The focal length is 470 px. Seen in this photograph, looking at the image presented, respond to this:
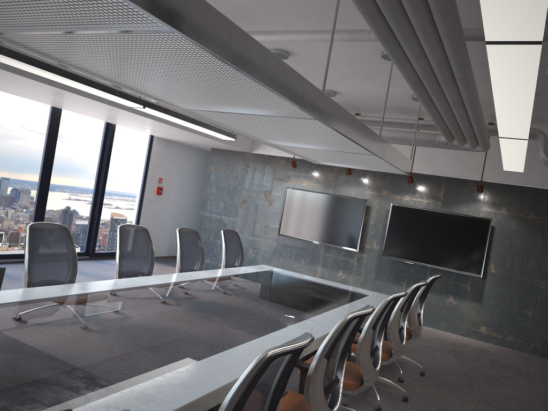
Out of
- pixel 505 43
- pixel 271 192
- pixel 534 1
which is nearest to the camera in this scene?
pixel 534 1

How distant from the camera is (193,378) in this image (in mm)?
2312

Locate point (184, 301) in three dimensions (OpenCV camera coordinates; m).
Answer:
(-0.72, 0.77, 3.81)

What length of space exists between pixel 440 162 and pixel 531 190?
4.71ft

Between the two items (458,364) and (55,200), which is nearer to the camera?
(458,364)

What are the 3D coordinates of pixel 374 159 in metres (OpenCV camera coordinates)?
(1.14, -0.52, 5.35)

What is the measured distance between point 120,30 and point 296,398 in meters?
2.33

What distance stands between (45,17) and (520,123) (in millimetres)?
2877

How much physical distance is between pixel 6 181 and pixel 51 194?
83 centimetres

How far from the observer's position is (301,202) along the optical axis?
899cm

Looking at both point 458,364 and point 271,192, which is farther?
point 271,192

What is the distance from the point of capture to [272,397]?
2.07 m

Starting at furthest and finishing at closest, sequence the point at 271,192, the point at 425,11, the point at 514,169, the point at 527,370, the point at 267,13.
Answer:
the point at 271,192 > the point at 527,370 > the point at 514,169 > the point at 267,13 > the point at 425,11

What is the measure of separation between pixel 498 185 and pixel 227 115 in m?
5.36

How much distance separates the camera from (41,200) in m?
7.82

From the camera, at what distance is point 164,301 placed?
371cm

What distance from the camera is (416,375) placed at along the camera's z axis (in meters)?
5.32

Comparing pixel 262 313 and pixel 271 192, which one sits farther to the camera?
pixel 271 192

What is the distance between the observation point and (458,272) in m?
7.67

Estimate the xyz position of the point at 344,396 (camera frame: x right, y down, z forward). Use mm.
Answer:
(645, 1753, 4350)

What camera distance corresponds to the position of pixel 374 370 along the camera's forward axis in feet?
11.4

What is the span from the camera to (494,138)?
7672 millimetres

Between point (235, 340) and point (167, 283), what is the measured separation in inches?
60.8
